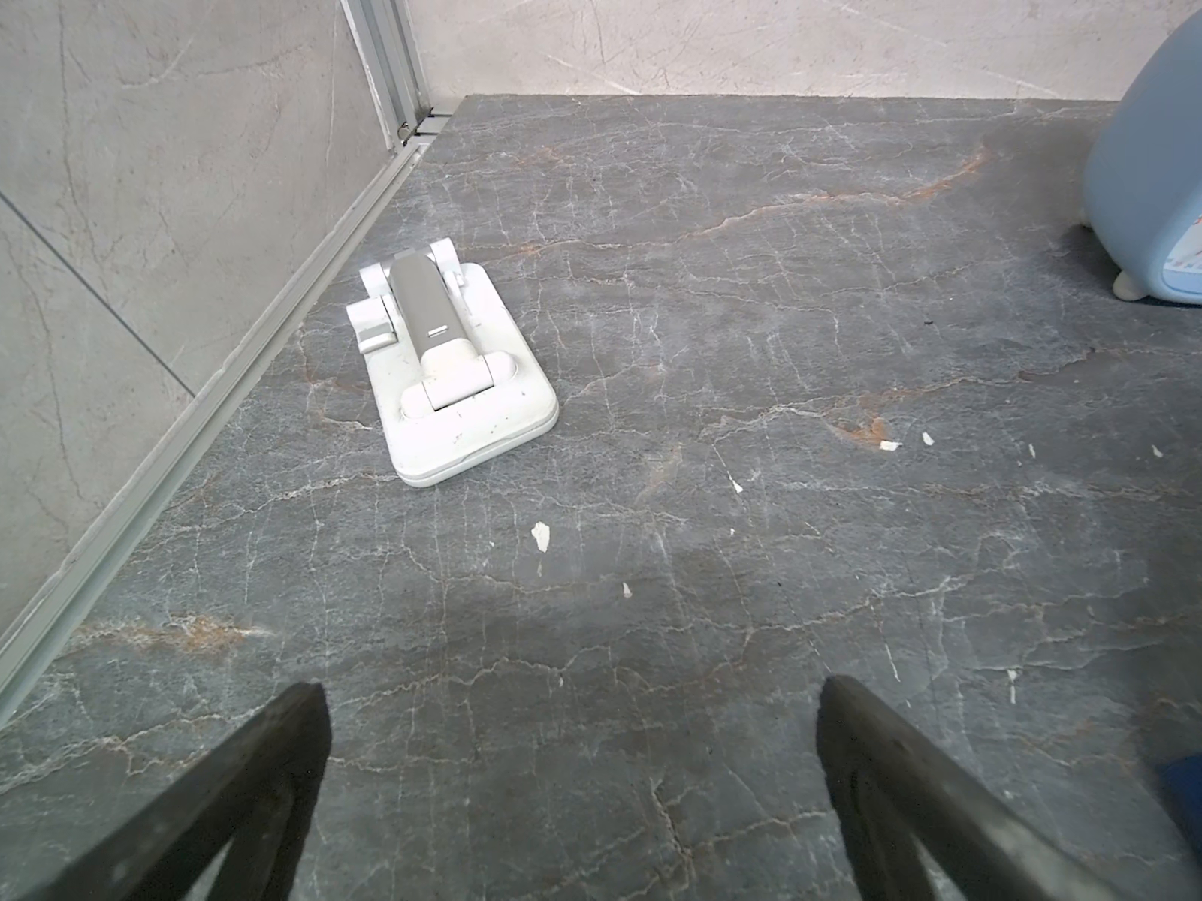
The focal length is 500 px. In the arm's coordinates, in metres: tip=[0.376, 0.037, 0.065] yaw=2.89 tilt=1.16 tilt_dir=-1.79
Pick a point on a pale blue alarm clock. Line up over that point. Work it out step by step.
Pale blue alarm clock: at (1160, 158)
Spot straight below the gripper: (585, 766)
Offset right in the image: about 0.219 m
Offset up in the image: about 0.167 m
Image right, in the arm's axes = (cos(yaw), sin(yaw)) = (cos(2.89), sin(2.89)) = (-0.969, 0.249)
Image up, in the arm's axes = (-sin(yaw), cos(yaw)) = (-0.249, -0.969)
Move = offset right * image right + offset up * image up = 0.219 * (-0.969, 0.249) + 0.167 * (-0.249, -0.969) = (-0.254, -0.107) m
Target = tip + move = (0.376, 0.037) + (-0.254, -0.107) = (0.122, -0.070) m
Length of the move = sqrt((-0.254)^2 + (-0.107)^2) = 0.276 m
Lined up already (within 0.02 m)? 0.276 >= 0.02, so no
